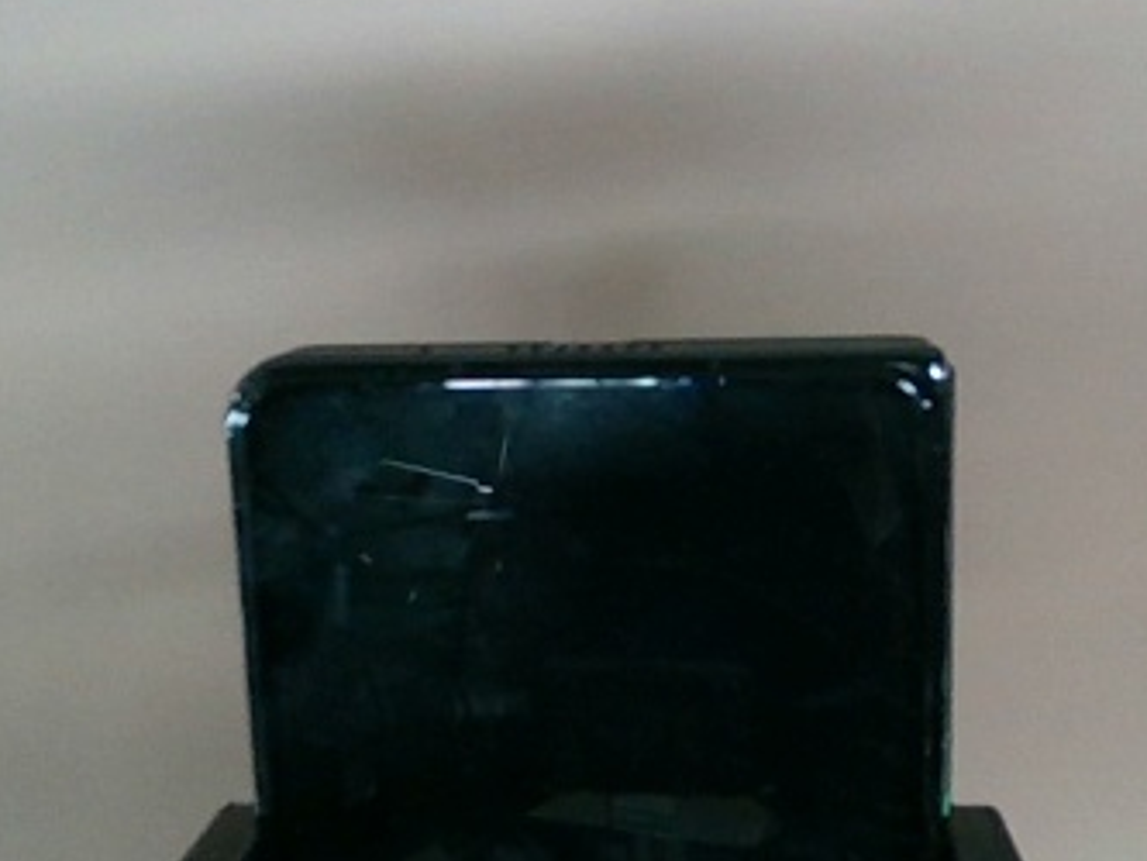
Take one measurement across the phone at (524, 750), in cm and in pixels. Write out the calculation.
Physical size: about 6.9 cm
Edge pixels: (256, 750), (945, 750)
Size in pixels = 945 - 256 = 689 px
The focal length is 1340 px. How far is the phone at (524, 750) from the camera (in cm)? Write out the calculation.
Depth = focal length * physical size / size in pixels = 1340 * 6.9 / 689 = 13.4 cm
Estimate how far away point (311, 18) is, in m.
0.261
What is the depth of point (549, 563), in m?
0.130
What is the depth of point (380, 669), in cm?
13.2
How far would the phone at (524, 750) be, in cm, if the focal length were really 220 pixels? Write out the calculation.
Depth = focal length * physical size / size in pixels = 220 * 6.9 / 689 = 2.2 cm
